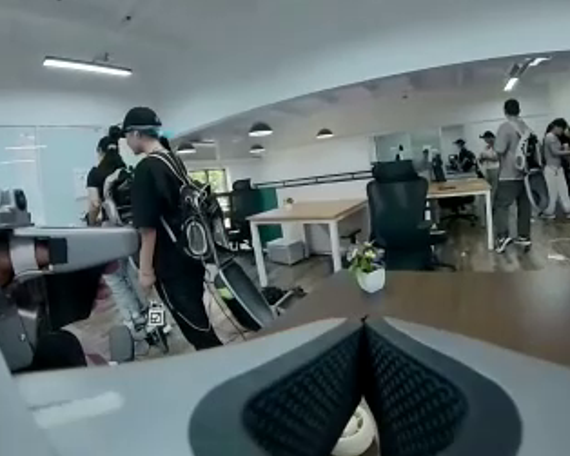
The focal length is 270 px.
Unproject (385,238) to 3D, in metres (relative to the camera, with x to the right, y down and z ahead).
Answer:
(0.786, 0.101, 2.083)

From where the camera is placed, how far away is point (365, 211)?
295.5 cm

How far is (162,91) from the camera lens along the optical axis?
5.060 meters

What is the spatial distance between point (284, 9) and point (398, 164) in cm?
296.3

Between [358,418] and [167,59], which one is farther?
[167,59]

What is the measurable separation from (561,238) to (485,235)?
1.000m

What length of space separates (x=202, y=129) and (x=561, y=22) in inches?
215.73

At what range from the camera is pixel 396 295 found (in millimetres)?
751

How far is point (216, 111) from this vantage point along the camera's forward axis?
14.234ft

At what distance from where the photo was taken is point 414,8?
88.42 inches

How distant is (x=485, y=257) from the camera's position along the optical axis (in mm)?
2372

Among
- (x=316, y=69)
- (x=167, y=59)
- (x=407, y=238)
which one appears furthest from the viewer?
(x=167, y=59)

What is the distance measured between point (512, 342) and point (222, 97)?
4673mm

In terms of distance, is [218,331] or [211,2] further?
[211,2]

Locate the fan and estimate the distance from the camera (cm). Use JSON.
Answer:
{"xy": [353, 431], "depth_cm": 33.2}

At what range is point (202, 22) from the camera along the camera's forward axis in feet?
12.180

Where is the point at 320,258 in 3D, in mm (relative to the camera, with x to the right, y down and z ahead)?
(446, 406, 3583)

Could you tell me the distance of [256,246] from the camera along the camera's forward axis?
2.952 meters
